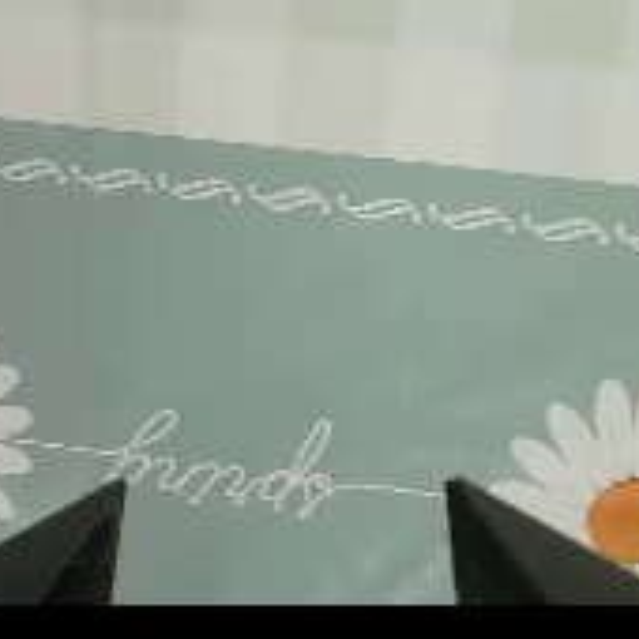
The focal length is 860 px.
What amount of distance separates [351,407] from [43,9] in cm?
19.7

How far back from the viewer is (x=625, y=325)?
1.121 ft

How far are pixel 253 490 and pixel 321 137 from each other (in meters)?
0.150

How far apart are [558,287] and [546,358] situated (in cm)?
2.9

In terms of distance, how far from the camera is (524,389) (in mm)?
350

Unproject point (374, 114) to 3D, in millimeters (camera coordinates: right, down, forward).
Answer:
(21, -78, 330)

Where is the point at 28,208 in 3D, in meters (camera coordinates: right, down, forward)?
(-0.118, -0.045, 0.345)

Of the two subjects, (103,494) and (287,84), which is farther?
(287,84)

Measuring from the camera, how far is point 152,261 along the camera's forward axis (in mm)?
347

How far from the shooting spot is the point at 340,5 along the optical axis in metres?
0.322

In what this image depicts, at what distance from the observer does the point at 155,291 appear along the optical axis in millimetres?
350

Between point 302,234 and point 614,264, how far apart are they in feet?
0.395

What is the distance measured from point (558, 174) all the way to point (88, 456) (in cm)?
22.4

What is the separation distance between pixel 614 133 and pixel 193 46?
161mm

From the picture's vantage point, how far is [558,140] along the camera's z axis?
32.8 cm

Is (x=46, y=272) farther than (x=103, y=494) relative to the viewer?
Yes

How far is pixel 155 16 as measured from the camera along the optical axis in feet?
1.070

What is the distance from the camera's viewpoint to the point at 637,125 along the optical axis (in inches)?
12.82

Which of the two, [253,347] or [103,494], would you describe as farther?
[253,347]

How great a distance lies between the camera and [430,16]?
321 mm

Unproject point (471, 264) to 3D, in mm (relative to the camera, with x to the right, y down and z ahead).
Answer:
(59, -21, 340)
